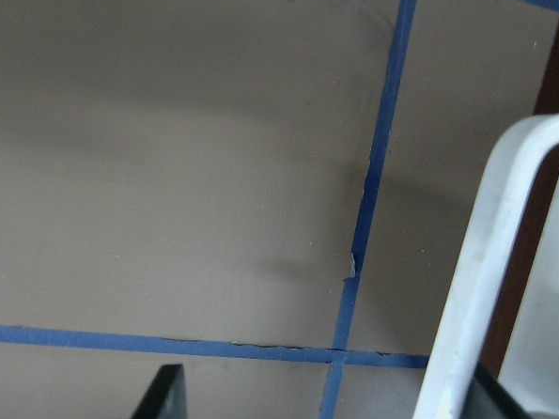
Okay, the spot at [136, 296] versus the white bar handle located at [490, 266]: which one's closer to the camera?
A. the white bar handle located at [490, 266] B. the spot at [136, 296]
A
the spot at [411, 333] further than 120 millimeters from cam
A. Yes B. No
A
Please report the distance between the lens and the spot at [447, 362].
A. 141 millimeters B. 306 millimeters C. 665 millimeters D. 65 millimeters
A
